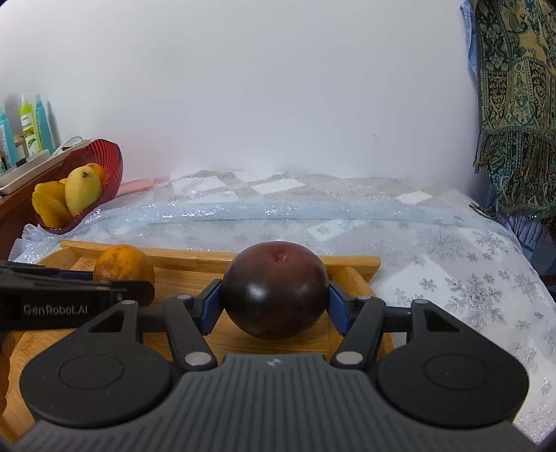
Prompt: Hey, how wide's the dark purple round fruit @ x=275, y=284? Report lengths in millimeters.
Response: 53mm

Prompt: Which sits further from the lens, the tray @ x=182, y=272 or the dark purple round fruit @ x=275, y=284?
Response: the tray

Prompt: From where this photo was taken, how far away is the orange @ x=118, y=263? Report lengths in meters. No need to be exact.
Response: 0.17m

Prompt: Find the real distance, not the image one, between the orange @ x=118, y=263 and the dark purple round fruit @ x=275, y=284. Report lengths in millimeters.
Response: 129mm

